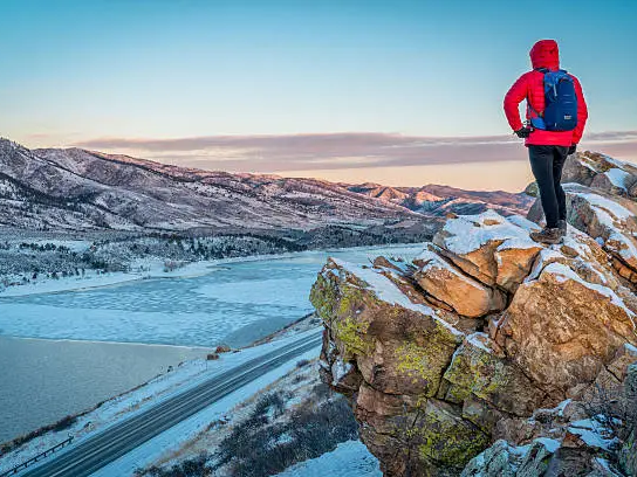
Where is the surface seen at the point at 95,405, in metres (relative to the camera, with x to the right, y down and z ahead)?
(-10.83, 8.10, 24.95)

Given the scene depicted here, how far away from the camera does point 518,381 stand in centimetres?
705

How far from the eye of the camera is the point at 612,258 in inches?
316

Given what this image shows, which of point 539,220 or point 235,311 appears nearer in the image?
point 539,220

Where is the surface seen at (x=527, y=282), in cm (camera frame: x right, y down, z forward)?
(283, 60, 716)

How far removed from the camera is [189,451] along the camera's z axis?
1984cm

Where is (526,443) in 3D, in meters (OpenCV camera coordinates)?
(2.23, 2.21, 5.65)

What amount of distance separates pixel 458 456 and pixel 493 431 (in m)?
0.69

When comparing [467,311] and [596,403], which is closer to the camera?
[596,403]

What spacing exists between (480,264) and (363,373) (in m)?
2.44

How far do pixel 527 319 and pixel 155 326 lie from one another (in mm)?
37734

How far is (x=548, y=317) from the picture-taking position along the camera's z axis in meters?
6.93

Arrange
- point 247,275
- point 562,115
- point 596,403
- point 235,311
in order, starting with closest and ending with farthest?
point 596,403, point 562,115, point 235,311, point 247,275

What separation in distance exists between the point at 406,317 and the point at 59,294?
2291 inches

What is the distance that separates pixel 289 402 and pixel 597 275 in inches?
681

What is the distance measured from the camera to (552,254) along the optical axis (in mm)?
7334

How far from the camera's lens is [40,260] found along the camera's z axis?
76.6 metres

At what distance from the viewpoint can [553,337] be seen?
6886 mm

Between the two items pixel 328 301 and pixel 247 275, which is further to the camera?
pixel 247 275

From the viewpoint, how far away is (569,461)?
14.6ft

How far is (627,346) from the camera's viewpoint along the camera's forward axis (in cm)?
643

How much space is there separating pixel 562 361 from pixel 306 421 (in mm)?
13830

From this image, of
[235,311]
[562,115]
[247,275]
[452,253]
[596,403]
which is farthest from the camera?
[247,275]
